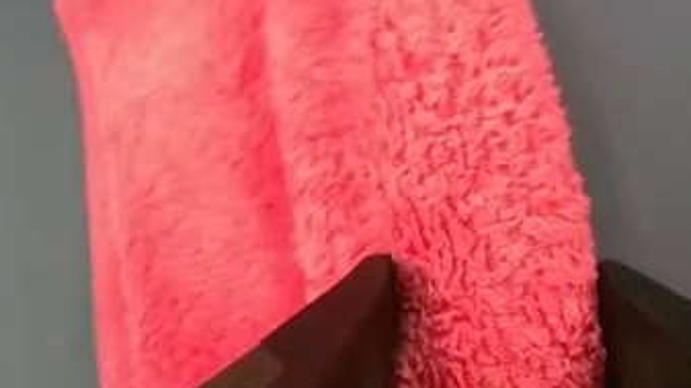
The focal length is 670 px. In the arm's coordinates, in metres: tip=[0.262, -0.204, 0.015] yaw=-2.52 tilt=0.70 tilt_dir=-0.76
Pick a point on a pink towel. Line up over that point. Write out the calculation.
Pink towel: pixel (327, 120)
Where the gripper would land: (491, 295)
Gap right in the picture ~ -0.027 m
Gap up in the picture ~ 0.031 m
Picture right, in the arm's axes = (cos(yaw), sin(yaw)) = (cos(-2.52), sin(-2.52)) = (-0.813, -0.582)
Picture up, in the arm's axes = (-sin(yaw), cos(yaw)) = (0.582, -0.813)
Move = gap right * picture right + gap up * picture up = -0.027 * (-0.813, -0.582) + 0.031 * (0.582, -0.813) = (0.040, -0.009) m
New position = tip + move = (0.262, -0.204) + (0.040, -0.009) = (0.302, -0.213) m
Distance to move = sqrt(0.040**2 + (-0.009)**2) = 0.041 m
Lined up to begin with (within 0.02 m)? 0.041 >= 0.02, so no
